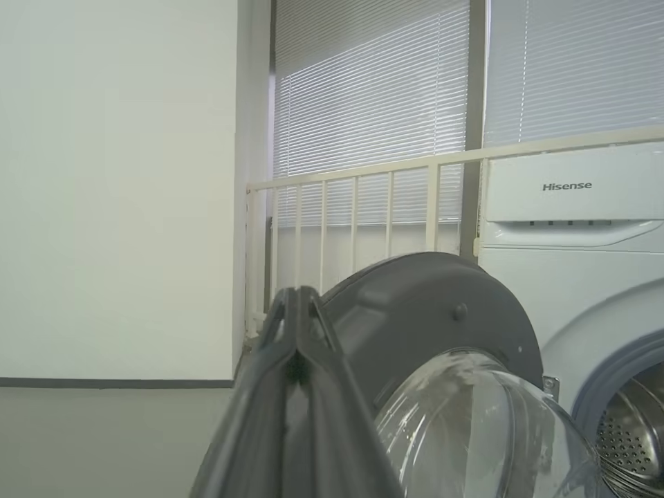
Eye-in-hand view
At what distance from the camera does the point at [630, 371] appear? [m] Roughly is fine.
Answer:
Estimated at 0.46 metres.
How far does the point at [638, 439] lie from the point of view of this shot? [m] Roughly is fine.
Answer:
Somewhere near 0.47 metres.
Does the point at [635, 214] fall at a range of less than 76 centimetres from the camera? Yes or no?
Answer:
Yes
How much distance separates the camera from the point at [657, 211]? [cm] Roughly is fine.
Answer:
I'd say 44 centimetres.
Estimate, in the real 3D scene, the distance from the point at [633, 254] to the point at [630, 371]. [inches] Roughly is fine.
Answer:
Somewhere around 6 inches.
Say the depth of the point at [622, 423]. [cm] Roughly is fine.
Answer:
I'd say 48 centimetres.
